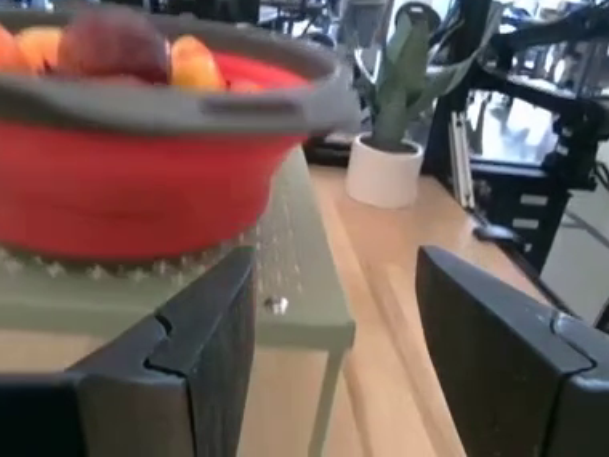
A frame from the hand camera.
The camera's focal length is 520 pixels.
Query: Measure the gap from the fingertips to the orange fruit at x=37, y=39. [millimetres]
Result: ~202 mm
